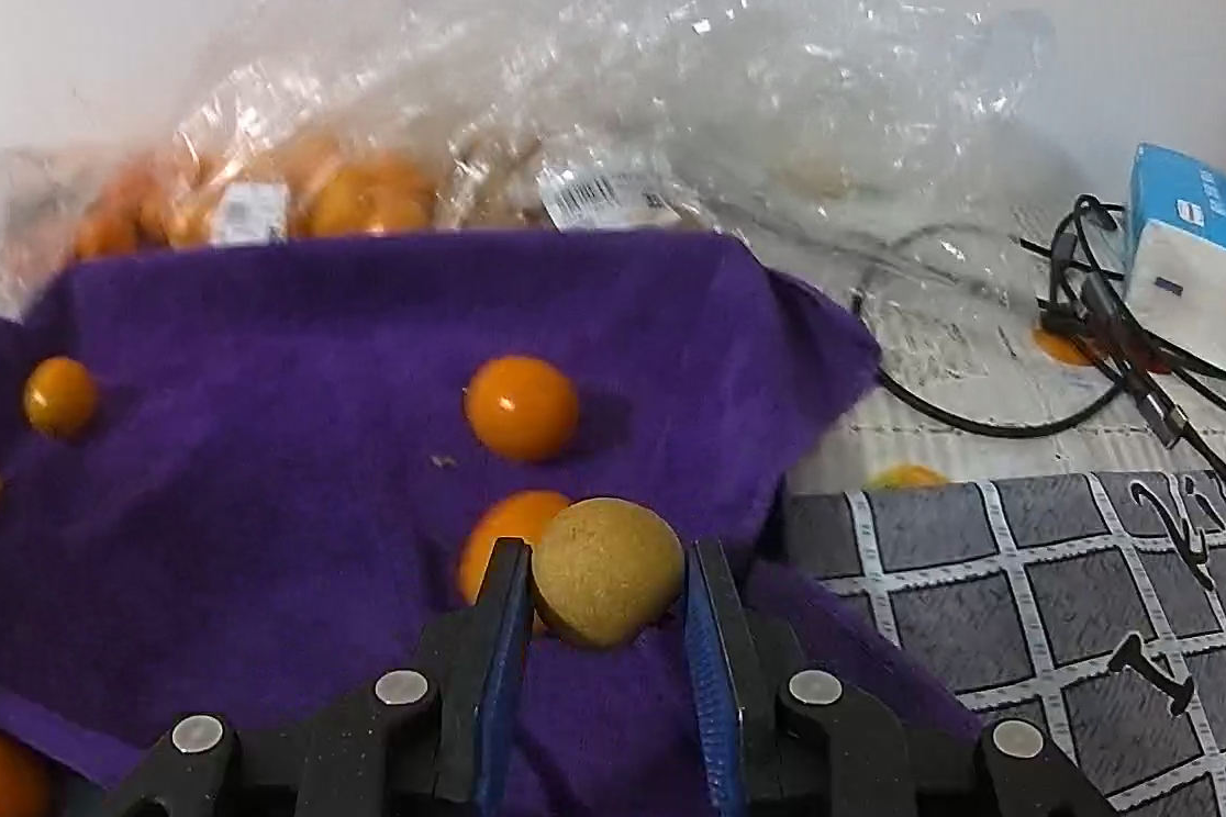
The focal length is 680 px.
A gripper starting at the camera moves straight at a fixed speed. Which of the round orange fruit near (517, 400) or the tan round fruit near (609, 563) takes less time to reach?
the tan round fruit

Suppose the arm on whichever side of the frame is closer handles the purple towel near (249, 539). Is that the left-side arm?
yes

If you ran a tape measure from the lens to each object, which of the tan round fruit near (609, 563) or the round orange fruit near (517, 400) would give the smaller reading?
the tan round fruit

